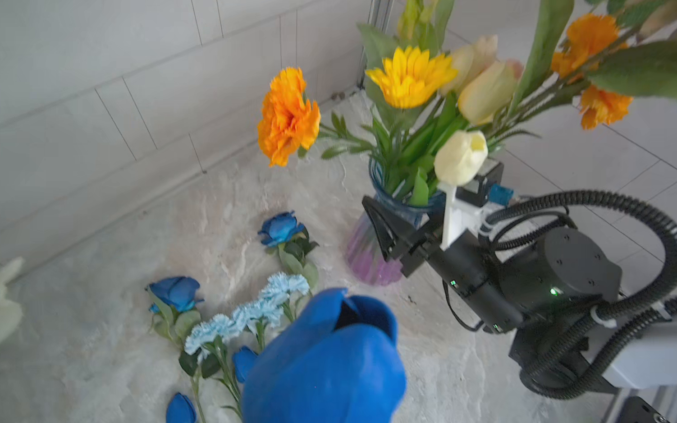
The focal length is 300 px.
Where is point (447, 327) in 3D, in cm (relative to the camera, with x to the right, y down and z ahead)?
(17.0, 17.1, 47.2)

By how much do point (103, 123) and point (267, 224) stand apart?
266 millimetres

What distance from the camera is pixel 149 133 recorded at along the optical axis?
1.576 ft

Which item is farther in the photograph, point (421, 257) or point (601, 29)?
point (421, 257)

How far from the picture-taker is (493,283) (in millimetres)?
291

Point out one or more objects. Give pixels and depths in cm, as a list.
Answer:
- blue-purple vase (367, 255): 44.0 cm

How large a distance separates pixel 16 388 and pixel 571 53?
0.67 meters

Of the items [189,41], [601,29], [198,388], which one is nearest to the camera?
[601,29]

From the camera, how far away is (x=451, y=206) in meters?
0.28

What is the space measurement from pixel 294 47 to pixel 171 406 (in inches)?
22.11

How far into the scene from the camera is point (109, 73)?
393mm

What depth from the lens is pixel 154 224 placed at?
1.631ft

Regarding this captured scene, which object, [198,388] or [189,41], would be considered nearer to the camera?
[198,388]

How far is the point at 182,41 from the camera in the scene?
1.420 feet

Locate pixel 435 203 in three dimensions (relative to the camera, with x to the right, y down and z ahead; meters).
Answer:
(0.097, -0.007, 0.313)

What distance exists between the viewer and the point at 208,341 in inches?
15.02

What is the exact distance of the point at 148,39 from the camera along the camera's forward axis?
402mm

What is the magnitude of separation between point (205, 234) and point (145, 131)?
17.8 cm
